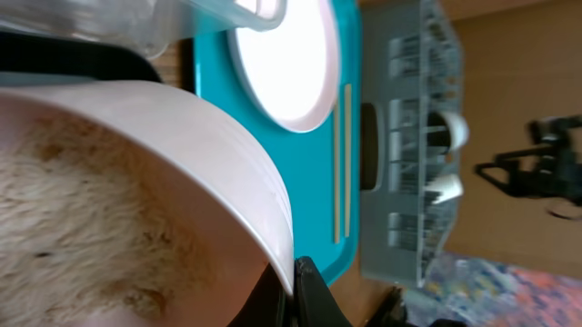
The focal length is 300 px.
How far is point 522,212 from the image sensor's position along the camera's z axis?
0.897m

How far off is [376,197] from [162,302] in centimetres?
43.2

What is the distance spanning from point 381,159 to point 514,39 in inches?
29.43

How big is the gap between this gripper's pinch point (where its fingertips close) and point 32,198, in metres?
0.089

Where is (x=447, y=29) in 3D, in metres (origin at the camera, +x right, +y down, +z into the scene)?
(0.327, -0.284, 0.615)

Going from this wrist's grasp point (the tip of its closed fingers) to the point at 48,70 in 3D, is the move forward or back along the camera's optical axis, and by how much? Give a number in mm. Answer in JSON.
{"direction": "forward", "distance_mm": 57}

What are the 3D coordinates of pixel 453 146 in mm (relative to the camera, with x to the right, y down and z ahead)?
(403, -45, 735)

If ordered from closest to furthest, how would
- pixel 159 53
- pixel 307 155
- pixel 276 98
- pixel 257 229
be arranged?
pixel 257 229 < pixel 159 53 < pixel 276 98 < pixel 307 155

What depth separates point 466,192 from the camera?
97.2 cm

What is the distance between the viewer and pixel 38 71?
0.151 metres

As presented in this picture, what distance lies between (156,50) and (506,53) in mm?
1060

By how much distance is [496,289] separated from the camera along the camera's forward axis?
955mm

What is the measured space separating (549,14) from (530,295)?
845 millimetres

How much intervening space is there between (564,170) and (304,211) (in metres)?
0.377

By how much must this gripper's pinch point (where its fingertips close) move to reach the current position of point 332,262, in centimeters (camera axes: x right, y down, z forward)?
(6.1, 11.3, 34.6)

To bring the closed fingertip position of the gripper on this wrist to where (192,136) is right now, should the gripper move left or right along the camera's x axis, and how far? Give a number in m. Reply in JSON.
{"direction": "left", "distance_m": 0.025}

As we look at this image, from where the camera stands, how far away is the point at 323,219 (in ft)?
1.346

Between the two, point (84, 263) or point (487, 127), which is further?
point (487, 127)

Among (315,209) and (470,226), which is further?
(470,226)

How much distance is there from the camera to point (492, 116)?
92.8cm

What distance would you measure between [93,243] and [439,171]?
836 mm

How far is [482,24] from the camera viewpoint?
3.041 ft

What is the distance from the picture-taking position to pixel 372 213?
1.689ft

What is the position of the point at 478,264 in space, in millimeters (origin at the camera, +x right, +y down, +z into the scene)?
(625, 335, 979)

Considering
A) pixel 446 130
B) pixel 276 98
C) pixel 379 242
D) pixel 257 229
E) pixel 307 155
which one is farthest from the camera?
pixel 446 130

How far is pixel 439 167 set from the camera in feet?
2.663

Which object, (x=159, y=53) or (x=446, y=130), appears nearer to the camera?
(x=159, y=53)
